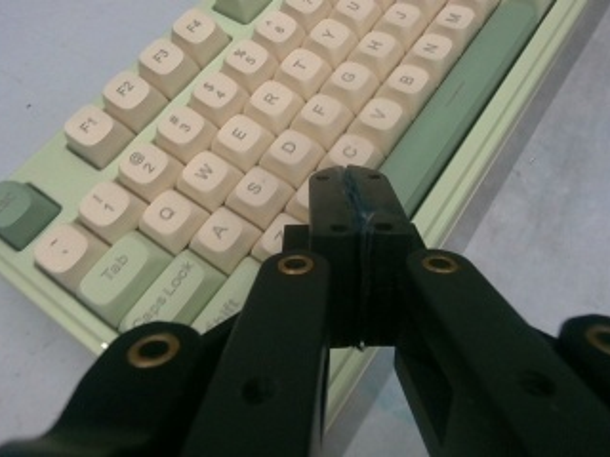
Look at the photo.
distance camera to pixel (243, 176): 0.15 m
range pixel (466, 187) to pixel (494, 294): 0.08 m
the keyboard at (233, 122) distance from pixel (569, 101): 0.14 m
